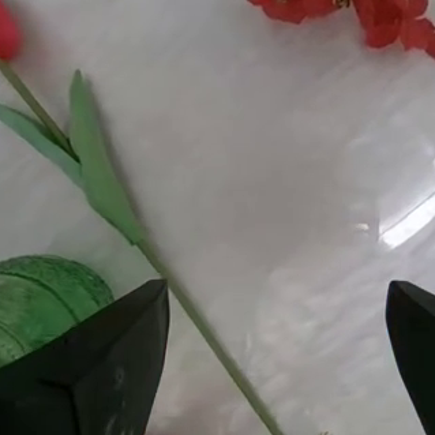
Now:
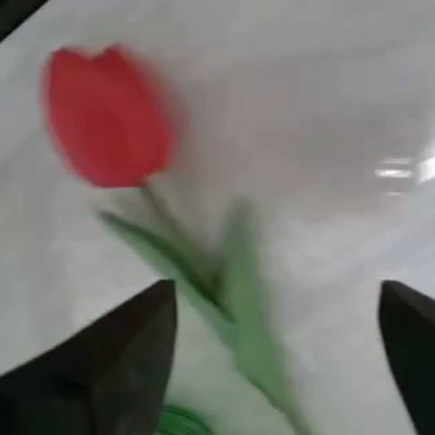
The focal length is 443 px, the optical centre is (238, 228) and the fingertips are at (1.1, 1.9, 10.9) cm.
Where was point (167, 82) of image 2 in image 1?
[21, 5]
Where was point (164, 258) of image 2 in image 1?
[23, 120]
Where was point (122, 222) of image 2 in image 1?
out of view
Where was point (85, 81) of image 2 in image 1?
out of view
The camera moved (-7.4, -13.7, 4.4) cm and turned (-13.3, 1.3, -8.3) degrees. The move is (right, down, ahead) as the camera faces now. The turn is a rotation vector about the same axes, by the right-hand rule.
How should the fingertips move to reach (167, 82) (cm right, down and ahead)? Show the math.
In image 1: (21, 5)
Lens distortion: small
Without the rotation = (21, 5) rotated by (13.3, -1.3, 8.3) degrees = (18, -186)
Shift in y = -186 − 82 = -268 px
Pixels from centre = -186 − 228 = -414 px
Depth = (focal length × move down − pixels from centre × move ahead) / shift = (443 × (-13.7) − (-414) × 4.4) / (-268) = (-6069.1 − (-1821.6)) / (-268) = -4247.5 / (-268) = 15.8 cm
Right of the camera = (x − centre x) × depth / focal length = (167 − 238) × 15.8 / 443 = -2.5 cm
Down from the camera = (y − centre y) × depth / focal length = (82 − 228) × 15.8 / 443 = -5.2 cm
From the fingertips = (right, down, depth) − fingertips = (-2.5, -5.2, 15.8) − (1.1, 1.9, 10.9) = (-3.6, -7.1, 4.9) cm
Would closing now pinch that exact spot? no
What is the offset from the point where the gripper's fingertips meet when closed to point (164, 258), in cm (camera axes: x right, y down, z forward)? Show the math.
In image 1: (23, 120)
Lens distortion: small
Without the rotation = (23, 120) rotated by (13.3, -1.3, 8.3) degrees = (16, -35)
Shift in y = -35 − 258 = -293 px
Pixels from centre = -35 − 228 = -263 px
Depth = (focal length × move down − pixels from centre × move ahead) / shift = (443 × (-13.7) − (-263) × 4.4) / (-293) = (-6069.1 − (-1157.2)) / (-293) = -4911.9 / (-293) = 16.8 cm
Right of the camera = (x − centre x) × depth / focal length = (164 − 238) × 16.8 / 443 = -2.8 cm
Down from the camera = (y − centre y) × depth / focal length = (258 − 228) × 16.8 / 443 = 1.1 cm
From the fingertips = (right, down, depth) − fingertips = (-2.8, 1.1, 16.8) − (1.1, 1.9, 10.9) = (-3.9, -0.8, 5.9) cm
Would closing now pinch that exact spot? no
